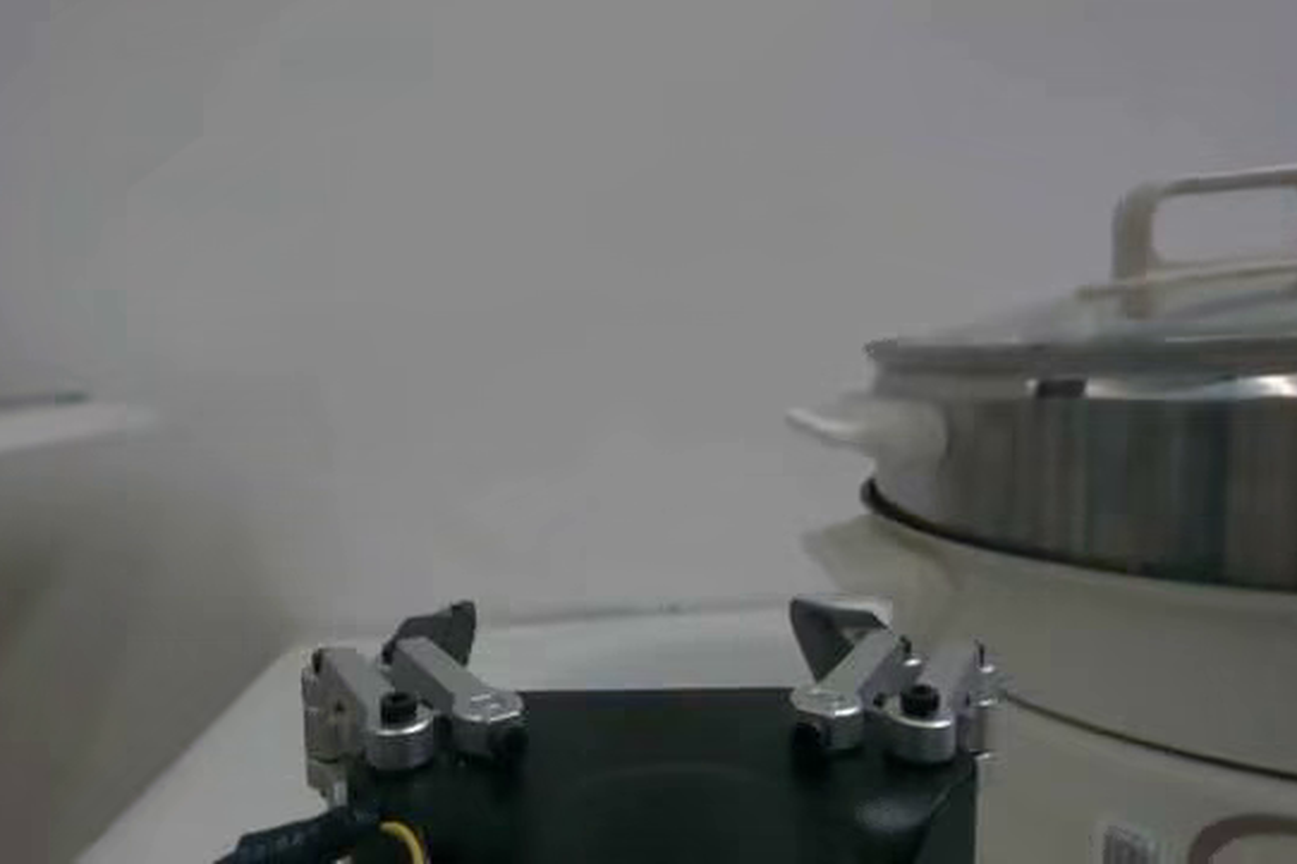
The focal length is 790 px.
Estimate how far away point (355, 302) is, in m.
0.637
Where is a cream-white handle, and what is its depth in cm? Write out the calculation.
Location: (886, 427)
Endpoints: (788, 415), (946, 439)
Size in pixels = √((946 − 788)² + (439 − 415)²) = 160 px
True size ≈ 6.4 cm
Distance = focal length × true size / size in pixels = 790 × 6.4 / 160 = 31.6 cm
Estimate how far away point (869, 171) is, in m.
0.630
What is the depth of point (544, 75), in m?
0.618
